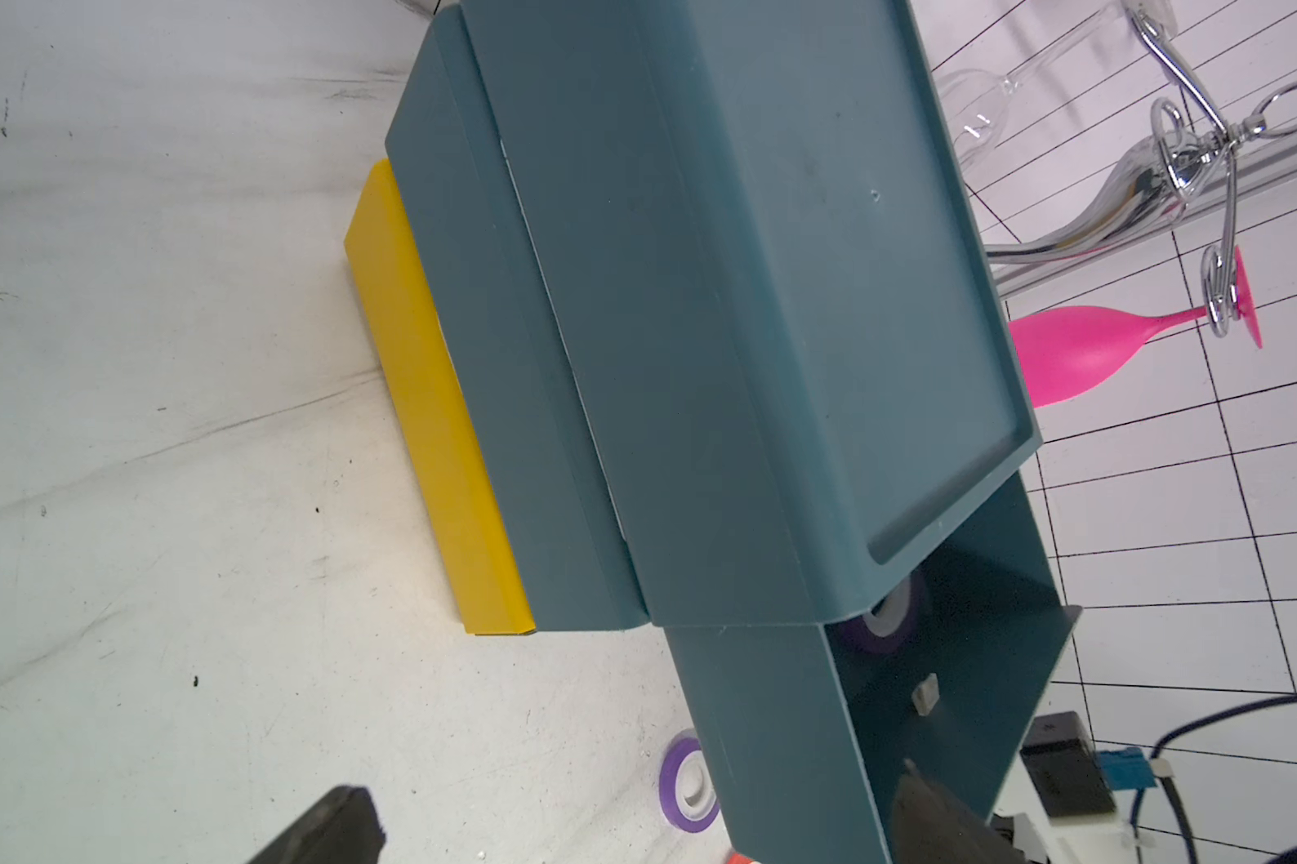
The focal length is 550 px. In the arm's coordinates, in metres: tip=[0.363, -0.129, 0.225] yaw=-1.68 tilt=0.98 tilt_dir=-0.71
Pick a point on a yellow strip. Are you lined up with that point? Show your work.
Yellow strip: pixel (381, 250)
Spot straight below the gripper: (320, 717)
Offset right in the image: about -0.013 m (measured in the arm's xy plane; from this camera angle, the point appears right of the landing spot)
Offset up in the image: about 0.188 m
Image right, in the arm's axes = (cos(yaw), sin(yaw)) = (cos(-1.68), sin(-1.68)) = (-0.109, -0.994)
Image up, in the arm's axes = (-sin(yaw), cos(yaw)) = (0.994, -0.109)
Move = offset right * image right + offset up * image up = -0.013 * (-0.109, -0.994) + 0.188 * (0.994, -0.109) = (0.188, -0.008) m
Target = tip + move = (0.363, -0.129) + (0.188, -0.008) = (0.551, -0.137) m
Distance to move = sqrt(0.188^2 + (-0.008)^2) = 0.188 m
Lined up (within 0.02 m)? 0.188 >= 0.02, so no
